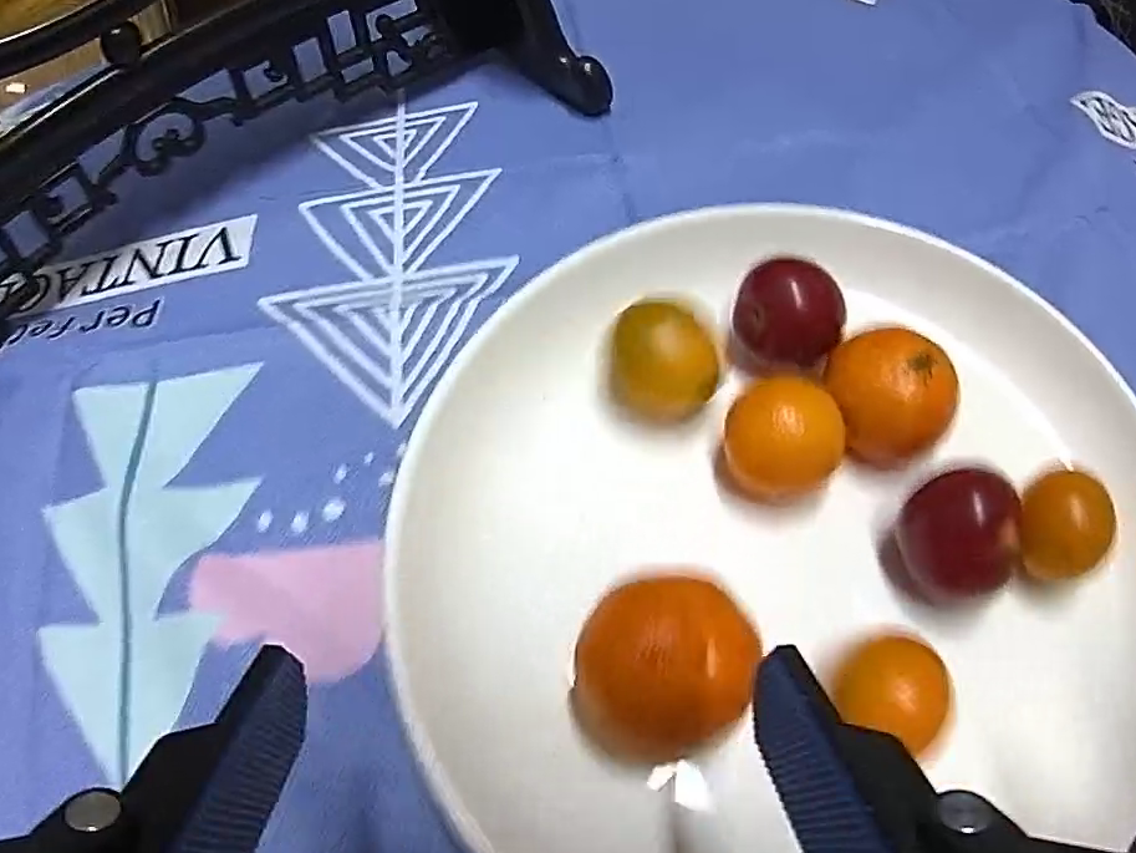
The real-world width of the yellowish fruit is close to 3.4 cm.
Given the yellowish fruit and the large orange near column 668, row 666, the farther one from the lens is the yellowish fruit.
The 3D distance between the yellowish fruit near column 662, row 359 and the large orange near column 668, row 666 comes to 9.6 cm.
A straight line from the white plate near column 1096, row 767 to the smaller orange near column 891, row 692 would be 8.9 cm long.
